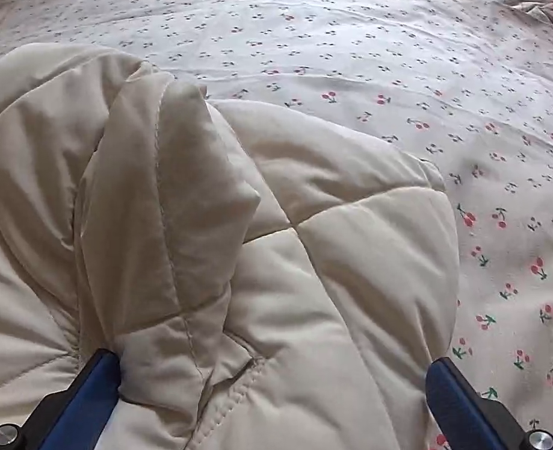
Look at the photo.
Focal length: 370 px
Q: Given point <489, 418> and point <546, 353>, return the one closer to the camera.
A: Point <489, 418>
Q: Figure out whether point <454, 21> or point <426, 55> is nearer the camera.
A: Point <426, 55>
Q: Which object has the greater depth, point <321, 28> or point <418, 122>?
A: Point <321, 28>
